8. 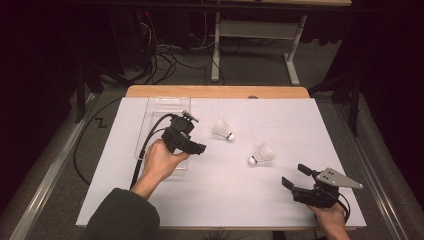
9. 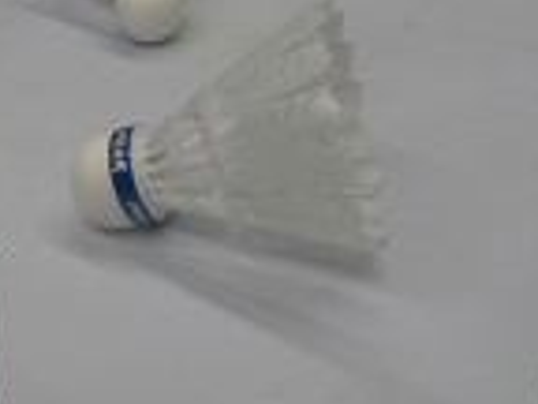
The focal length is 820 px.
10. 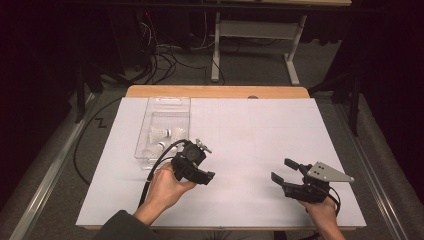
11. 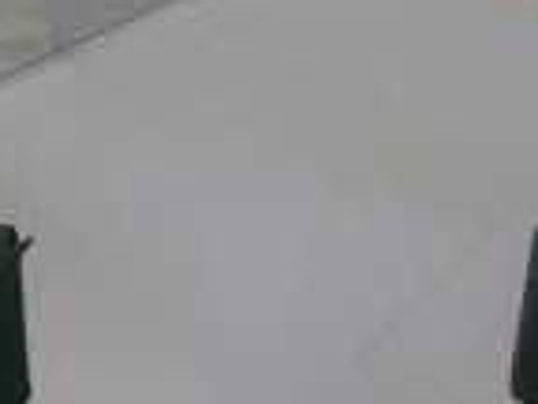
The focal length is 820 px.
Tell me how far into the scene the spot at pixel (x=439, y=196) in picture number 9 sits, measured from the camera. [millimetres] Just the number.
229
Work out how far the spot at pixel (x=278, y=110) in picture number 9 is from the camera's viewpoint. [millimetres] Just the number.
181
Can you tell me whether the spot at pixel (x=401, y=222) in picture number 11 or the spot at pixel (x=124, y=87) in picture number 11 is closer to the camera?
spot at pixel (x=401, y=222) in picture number 11
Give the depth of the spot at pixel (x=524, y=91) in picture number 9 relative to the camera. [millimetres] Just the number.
275
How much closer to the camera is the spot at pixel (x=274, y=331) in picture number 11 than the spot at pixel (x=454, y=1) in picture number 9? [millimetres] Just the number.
104
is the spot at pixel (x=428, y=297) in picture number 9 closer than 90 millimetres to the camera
No
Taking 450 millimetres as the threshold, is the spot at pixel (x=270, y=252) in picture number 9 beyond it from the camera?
No
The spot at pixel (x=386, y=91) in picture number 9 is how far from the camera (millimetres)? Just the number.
277
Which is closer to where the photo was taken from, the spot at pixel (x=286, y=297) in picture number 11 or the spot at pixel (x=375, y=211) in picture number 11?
spot at pixel (x=286, y=297) in picture number 11
